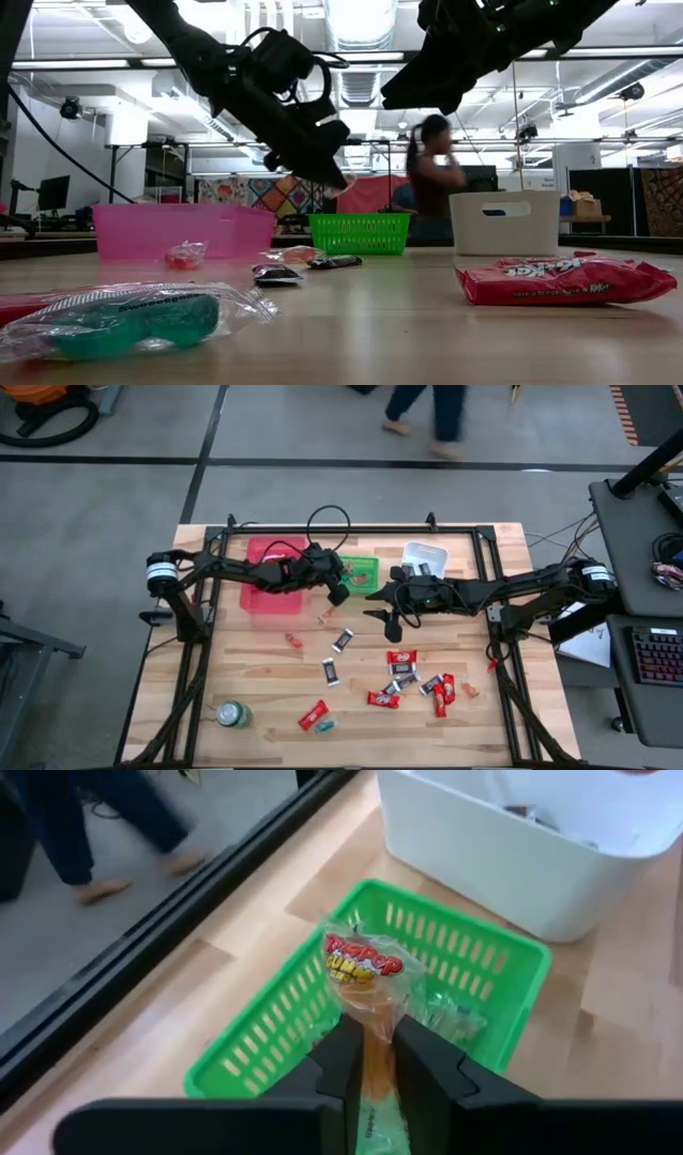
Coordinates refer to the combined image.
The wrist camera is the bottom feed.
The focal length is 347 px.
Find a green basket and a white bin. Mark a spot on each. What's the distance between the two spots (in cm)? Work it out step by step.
Green basket: pixel (268, 1050), depth ≈ 18.4 cm
White bin: pixel (502, 860), depth ≈ 22.1 cm
Difference in the image plane ≈ 18.1 cm
Depth difference = 22.1 - 18.4 = 3.7 cm
Straight-line distance = sqrt(difference in the image plane^2 + depth difference^2) = sqrt(18.1^2 + 3.7^2) = 18.5 cm
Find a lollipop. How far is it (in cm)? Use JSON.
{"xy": [363, 973], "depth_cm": 9.7}
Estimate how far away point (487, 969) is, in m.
0.19
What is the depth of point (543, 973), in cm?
16.3
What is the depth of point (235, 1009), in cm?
23.1
